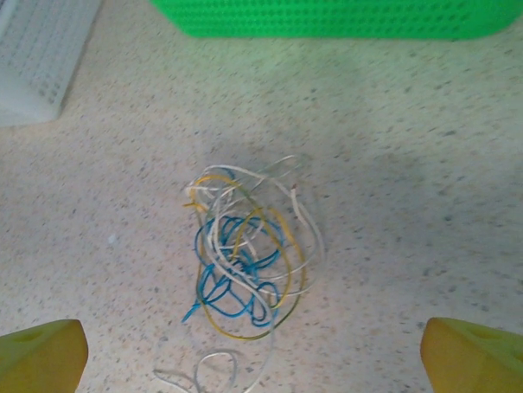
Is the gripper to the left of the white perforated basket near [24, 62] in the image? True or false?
False.
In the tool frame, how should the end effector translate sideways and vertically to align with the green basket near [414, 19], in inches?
4.5 in right; 3.5 in up.
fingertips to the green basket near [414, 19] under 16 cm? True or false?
False.
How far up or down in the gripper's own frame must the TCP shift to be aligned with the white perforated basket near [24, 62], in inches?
2.2 in up.
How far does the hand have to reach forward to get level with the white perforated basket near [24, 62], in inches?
11.8 in.
